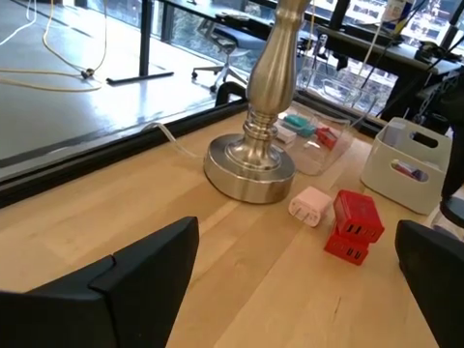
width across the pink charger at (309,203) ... 4.2 centimeters
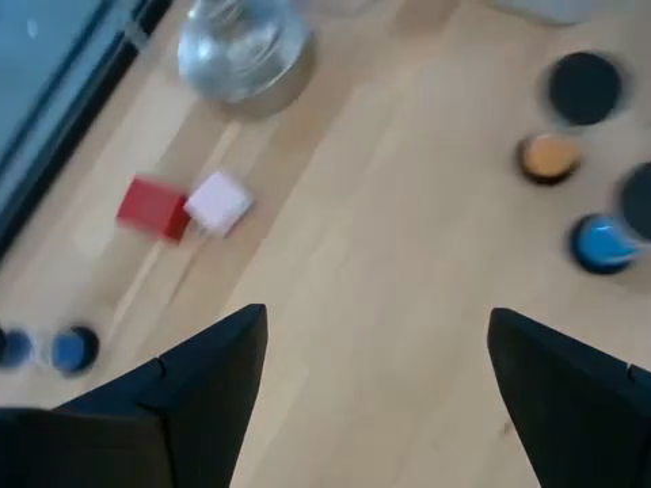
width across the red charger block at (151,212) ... 4.3 centimeters
